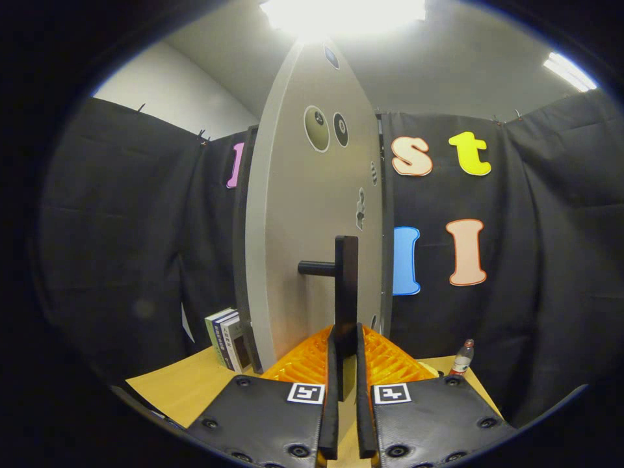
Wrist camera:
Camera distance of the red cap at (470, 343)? 41.1 centimeters.
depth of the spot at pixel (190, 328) 92.3 centimeters.
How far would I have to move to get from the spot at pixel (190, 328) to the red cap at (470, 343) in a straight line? 126.7 centimeters.
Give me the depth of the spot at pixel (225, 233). 99.1 centimeters.
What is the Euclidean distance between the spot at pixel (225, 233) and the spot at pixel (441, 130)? 110.2 centimeters.
